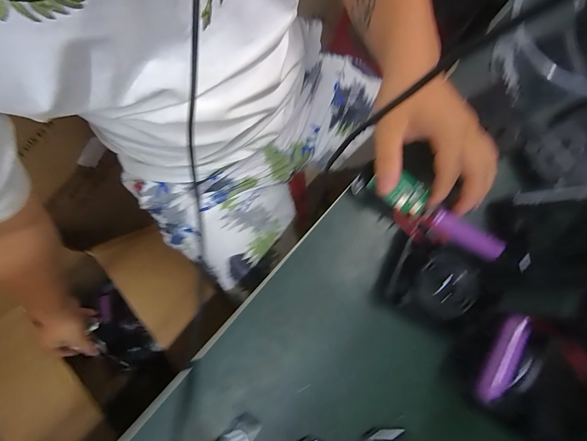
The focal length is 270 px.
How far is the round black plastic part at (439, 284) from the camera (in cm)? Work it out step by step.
Endpoints: (397, 262), (480, 302)
Actual span ≈ 8.3 cm
Apparent span = sqrt((480 - 397)^2 + (302 - 262)^2) = 92 px
Depth = focal length * actual span / apparent span = 270 * 8.3 / 92 = 24.4 cm
